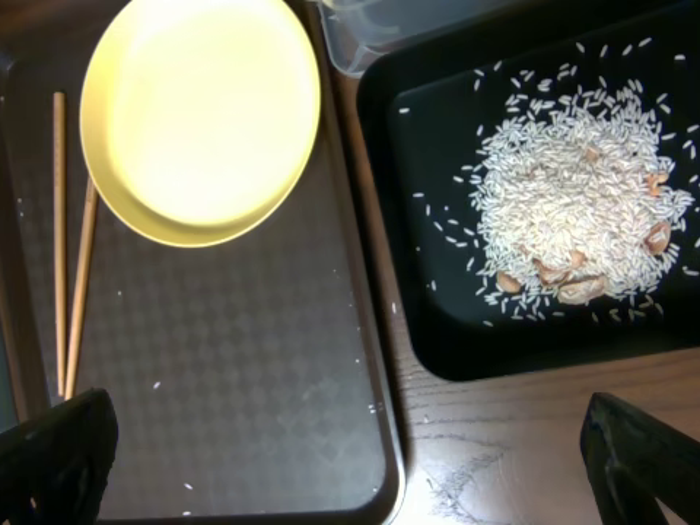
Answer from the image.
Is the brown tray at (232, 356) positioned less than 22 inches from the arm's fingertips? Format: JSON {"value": true}
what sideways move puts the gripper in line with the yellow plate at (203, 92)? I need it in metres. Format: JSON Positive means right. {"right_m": -0.101}
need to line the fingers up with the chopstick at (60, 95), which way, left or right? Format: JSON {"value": "left"}
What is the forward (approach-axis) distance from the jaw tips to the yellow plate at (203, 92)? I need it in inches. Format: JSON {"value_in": 11.1}
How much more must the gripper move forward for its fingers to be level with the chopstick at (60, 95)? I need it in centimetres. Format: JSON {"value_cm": 31.6}
